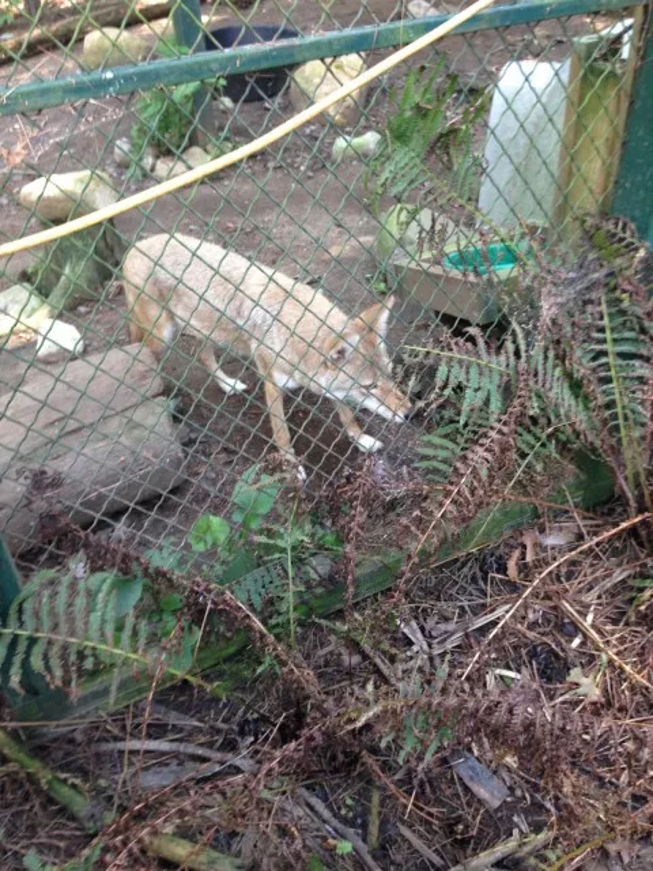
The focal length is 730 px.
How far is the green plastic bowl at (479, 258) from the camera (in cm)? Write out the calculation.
Edge pixels: (442, 261), (525, 249)
True size: about 37.0 cm
Apparent size = sqrt((525 - 442)^2 + (261 - 249)^2) = 84 px
Depth = focal length * true size / apparent size = 730 * 37.0 / 84 = 321.5 cm
